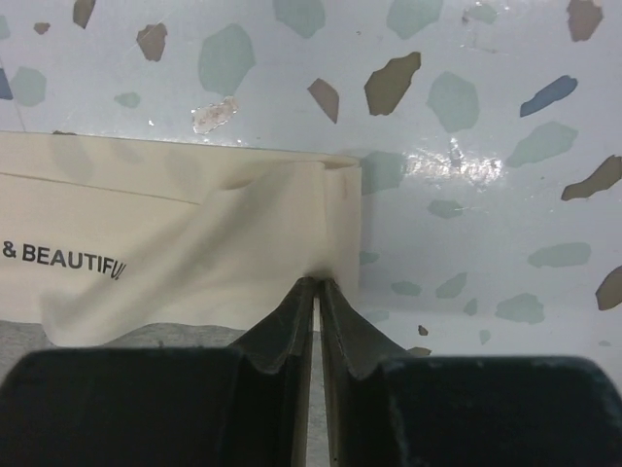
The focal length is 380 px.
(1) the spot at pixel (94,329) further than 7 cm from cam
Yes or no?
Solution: yes
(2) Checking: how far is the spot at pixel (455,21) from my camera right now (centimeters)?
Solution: The spot at pixel (455,21) sits about 10.4 cm away.
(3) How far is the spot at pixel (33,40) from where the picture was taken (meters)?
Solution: 0.115 m.
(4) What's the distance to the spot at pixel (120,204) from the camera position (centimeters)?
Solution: Its depth is about 14.1 cm.
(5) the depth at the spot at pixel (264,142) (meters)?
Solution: I'd estimate 0.125 m.
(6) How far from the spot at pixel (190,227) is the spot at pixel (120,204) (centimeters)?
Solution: Looks like 2.8 cm.
